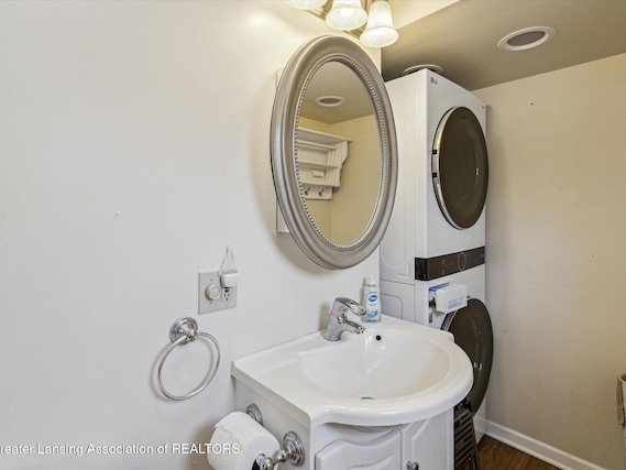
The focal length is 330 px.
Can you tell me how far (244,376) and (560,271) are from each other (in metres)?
1.78

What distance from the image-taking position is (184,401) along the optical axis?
36.9 inches

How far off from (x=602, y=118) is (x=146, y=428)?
2.33m

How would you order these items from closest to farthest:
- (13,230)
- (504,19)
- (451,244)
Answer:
1. (13,230)
2. (504,19)
3. (451,244)

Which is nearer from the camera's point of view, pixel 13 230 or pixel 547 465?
pixel 13 230

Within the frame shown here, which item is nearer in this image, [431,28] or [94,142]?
[94,142]

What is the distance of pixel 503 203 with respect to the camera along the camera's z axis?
2.00m

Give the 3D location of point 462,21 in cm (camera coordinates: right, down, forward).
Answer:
(61, -87, 135)

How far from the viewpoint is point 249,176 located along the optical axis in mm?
1070

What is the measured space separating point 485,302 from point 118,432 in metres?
2.02

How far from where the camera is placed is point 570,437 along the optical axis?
1.79 m

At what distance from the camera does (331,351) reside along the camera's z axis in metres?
1.17

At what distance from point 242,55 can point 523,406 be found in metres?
2.32

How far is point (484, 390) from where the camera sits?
1.94 m

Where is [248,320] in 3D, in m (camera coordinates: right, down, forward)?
(-0.22, 0.28, 1.08)

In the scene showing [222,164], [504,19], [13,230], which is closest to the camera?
[13,230]

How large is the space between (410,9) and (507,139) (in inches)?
40.2

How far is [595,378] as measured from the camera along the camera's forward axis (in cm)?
171

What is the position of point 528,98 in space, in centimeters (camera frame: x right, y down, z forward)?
(122, -77, 188)

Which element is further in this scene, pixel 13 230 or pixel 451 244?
pixel 451 244

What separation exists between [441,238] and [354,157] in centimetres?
63

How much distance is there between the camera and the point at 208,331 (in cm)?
98

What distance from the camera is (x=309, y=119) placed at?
1152mm
